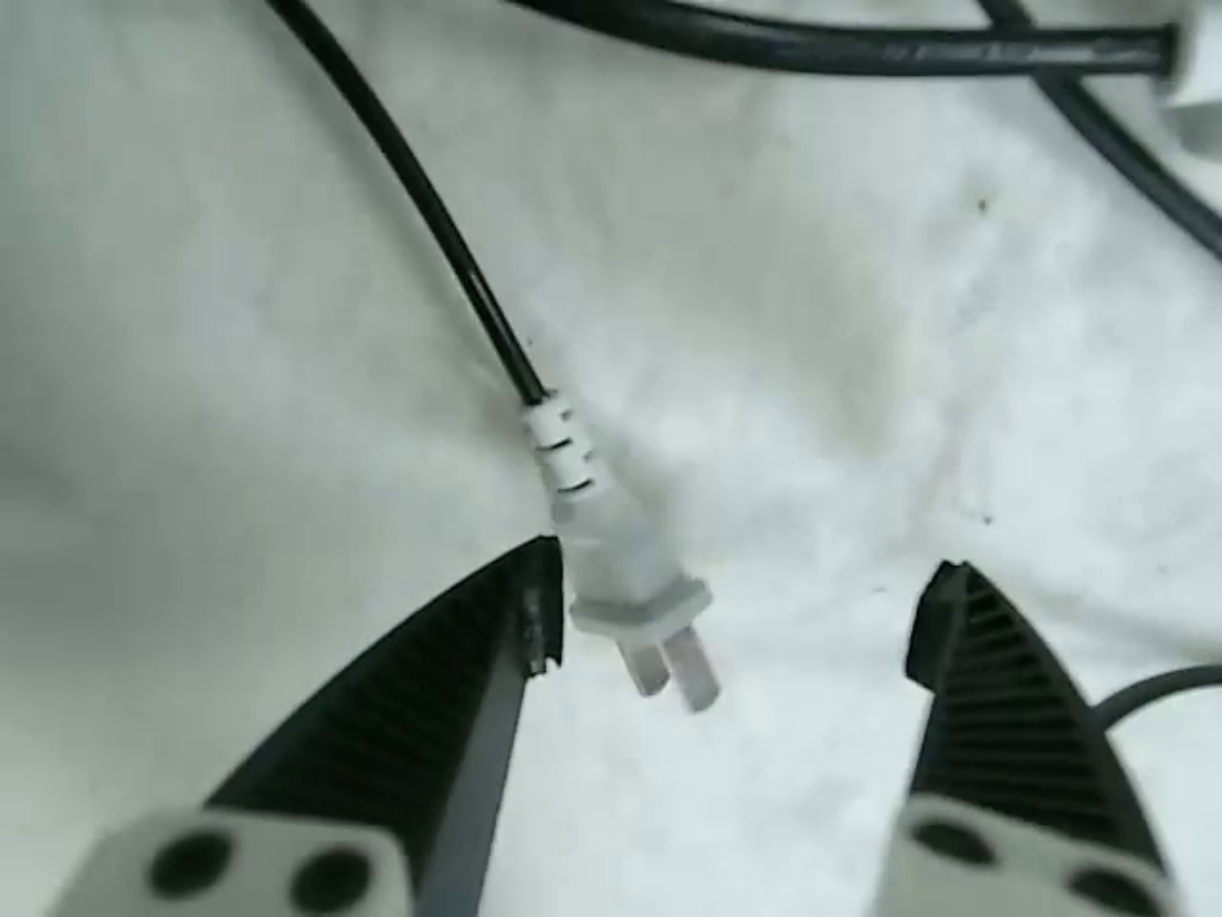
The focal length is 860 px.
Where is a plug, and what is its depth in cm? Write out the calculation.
Position in the image: (638, 600)
Edge pixels: (575, 590), (657, 528)
Size in the image = √((657 − 575)² + (590 − 528)²) = 103 px
Physical size ≈ 1.7 cm
Distance = focal length × physical size / size in the image = 860 × 1.7 / 103 = 14.2 cm
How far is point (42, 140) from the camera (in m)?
0.118
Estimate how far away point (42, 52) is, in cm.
11.4
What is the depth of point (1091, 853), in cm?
7.2
